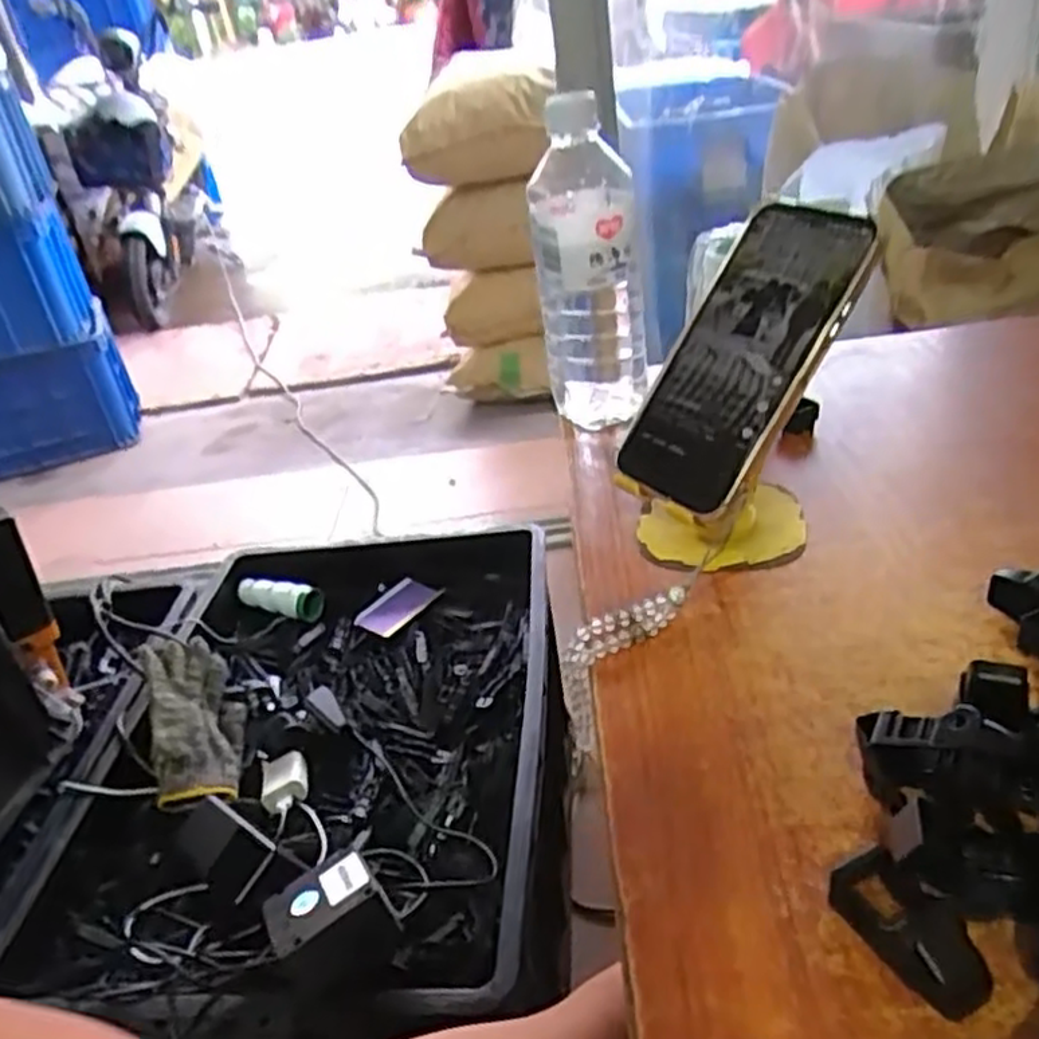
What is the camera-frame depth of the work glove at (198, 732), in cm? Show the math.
Edges: (191, 637), (209, 796)
True size parallel to the image plane ≈ 15.9 cm
Size in the image = √((209 - 191)² + (796 - 637)²) = 160 px
Focal length ≈ 870 px
Depth = focal length × true size / size in the image = 870 × 15.9 / 160 = 86.5 cm
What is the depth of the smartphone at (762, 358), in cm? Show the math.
Edges: (832, 209), (664, 500)
True size parallel to the image plane ≈ 17.4 cm
Size in the image = √((832 - 664)² + (500 - 209)²) = 336 px
Depth = focal length × true size / size in the image = 870 × 17.4 / 336 = 45.1 cm
